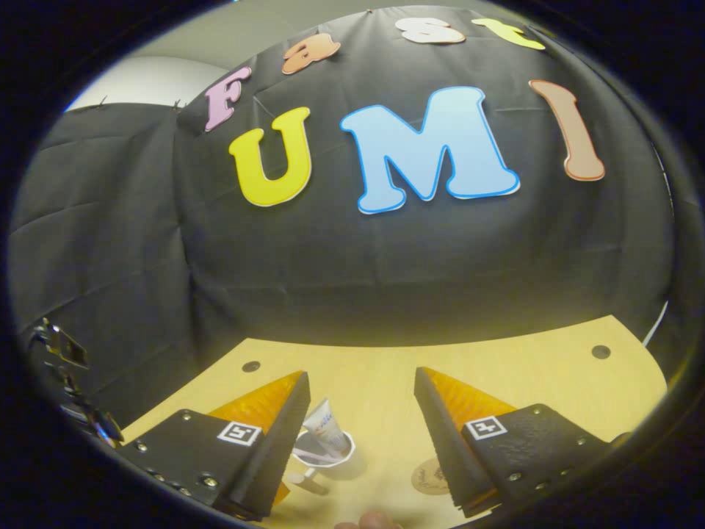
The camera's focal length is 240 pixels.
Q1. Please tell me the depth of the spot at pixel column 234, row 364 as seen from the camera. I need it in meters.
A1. About 0.550 meters

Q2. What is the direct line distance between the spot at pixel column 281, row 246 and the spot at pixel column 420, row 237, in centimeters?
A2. About 39.2 centimeters

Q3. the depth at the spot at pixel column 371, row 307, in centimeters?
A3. About 60.2 centimeters

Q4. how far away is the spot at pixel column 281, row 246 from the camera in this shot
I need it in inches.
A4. About 26.3 inches

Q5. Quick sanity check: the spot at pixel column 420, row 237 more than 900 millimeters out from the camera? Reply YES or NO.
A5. NO

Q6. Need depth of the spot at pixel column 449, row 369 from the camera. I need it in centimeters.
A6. About 41.0 centimeters

